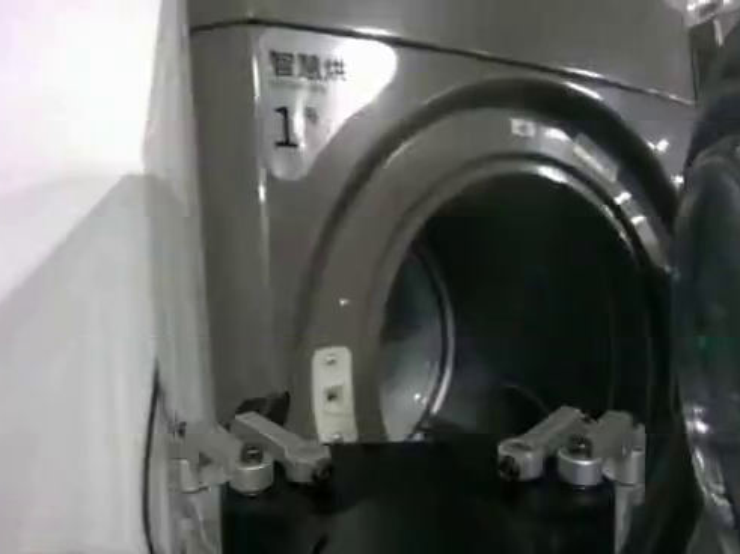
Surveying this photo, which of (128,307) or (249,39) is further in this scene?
(128,307)

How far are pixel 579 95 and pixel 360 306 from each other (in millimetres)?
350

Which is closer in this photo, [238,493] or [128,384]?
[238,493]

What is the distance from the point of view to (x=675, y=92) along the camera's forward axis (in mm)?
658

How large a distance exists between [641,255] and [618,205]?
6.6 cm

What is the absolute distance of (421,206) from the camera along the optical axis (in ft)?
1.53

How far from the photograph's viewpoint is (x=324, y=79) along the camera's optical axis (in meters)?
0.42

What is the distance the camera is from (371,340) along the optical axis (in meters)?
0.43

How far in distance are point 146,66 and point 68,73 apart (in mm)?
156

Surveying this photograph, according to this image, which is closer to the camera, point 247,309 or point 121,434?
point 247,309

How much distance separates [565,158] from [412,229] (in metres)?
0.23

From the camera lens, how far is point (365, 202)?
43.2 cm

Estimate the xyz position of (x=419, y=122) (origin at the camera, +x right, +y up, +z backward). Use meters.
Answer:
(0.046, 0.142, -0.459)

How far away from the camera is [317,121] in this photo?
0.41 metres

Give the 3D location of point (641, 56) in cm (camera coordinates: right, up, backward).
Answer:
(34.4, 28.0, -62.1)

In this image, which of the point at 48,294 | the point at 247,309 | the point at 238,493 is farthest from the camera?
the point at 48,294

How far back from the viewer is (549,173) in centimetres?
56.0

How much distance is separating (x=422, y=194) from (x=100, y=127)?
2.887 ft

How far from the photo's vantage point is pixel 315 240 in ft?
1.33

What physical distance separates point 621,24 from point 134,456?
43.61 inches

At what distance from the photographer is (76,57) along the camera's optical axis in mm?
1031

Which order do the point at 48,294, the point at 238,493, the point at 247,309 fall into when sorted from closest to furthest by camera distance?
1. the point at 238,493
2. the point at 247,309
3. the point at 48,294

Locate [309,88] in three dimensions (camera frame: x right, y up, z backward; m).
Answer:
(-0.049, 0.156, -0.413)
